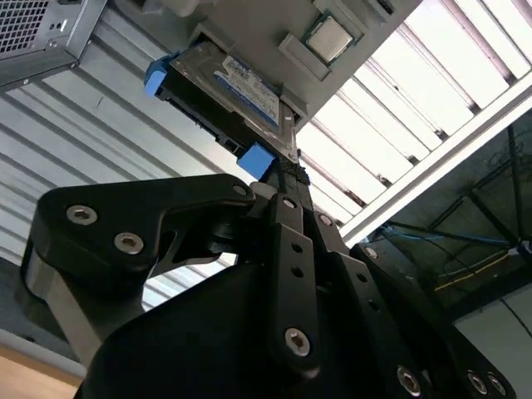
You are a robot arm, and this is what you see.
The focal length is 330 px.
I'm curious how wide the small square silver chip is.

about 3.0 centimeters

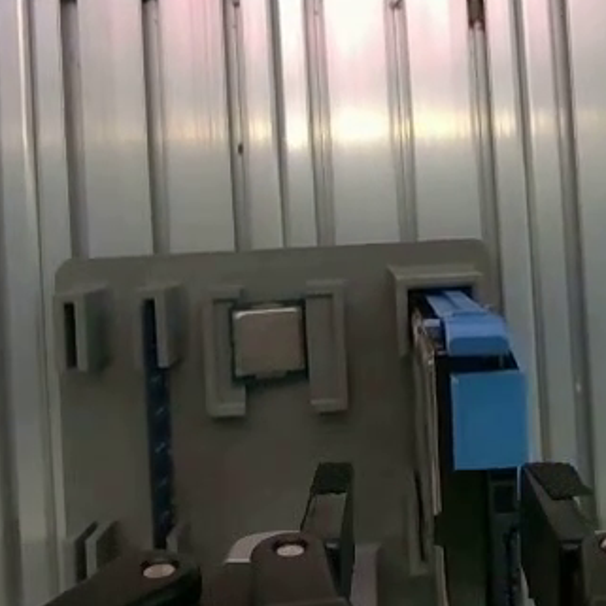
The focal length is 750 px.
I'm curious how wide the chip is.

about 3.2 centimeters

